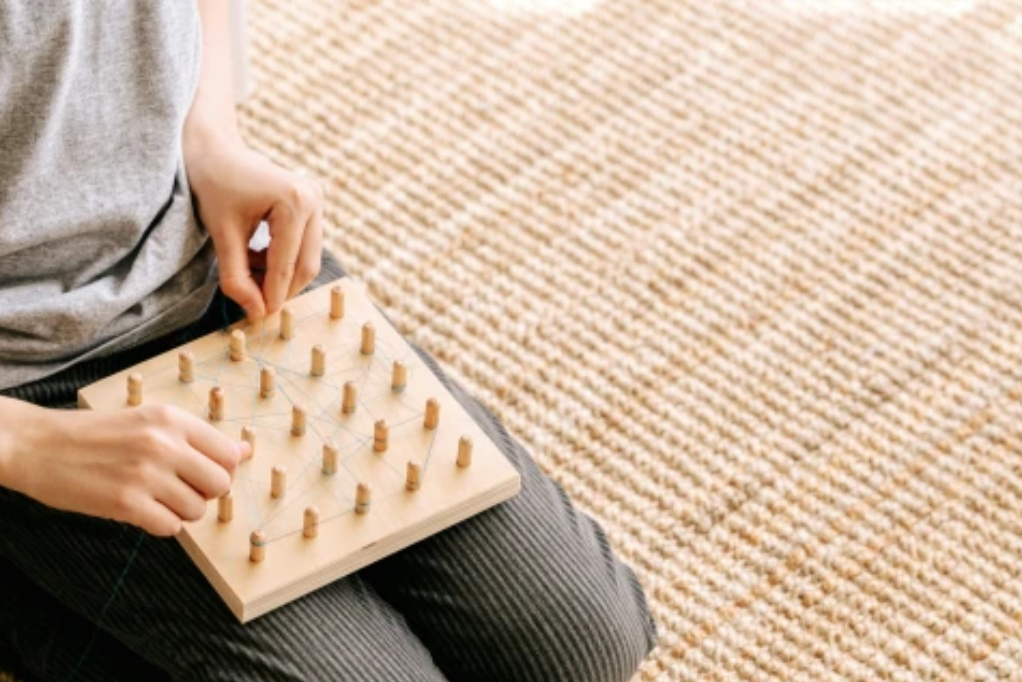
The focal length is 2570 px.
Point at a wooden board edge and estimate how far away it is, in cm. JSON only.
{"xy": [379, 551], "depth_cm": 123.2}
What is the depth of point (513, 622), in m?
1.263
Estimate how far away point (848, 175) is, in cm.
160.2
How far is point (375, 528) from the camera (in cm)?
122.7
